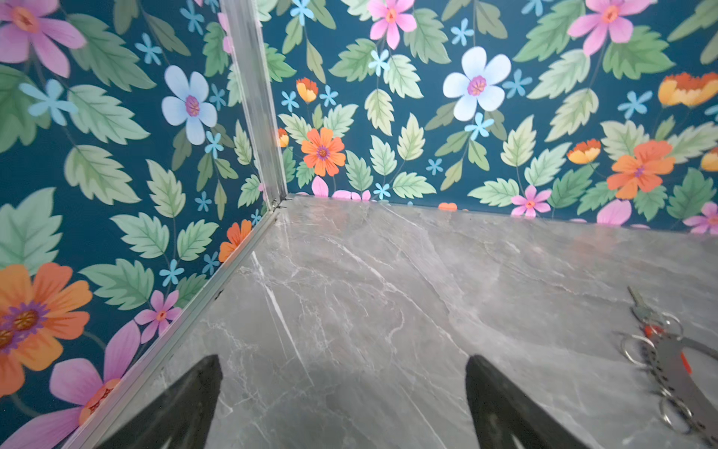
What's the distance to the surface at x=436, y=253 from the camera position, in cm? That's 35.3cm.
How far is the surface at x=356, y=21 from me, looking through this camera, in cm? Maybe 36.5cm.
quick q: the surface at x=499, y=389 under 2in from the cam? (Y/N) N.
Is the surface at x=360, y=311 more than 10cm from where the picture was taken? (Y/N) Y.
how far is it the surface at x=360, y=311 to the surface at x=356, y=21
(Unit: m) My estimate is 0.377m.
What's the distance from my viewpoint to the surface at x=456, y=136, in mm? 411mm or so.
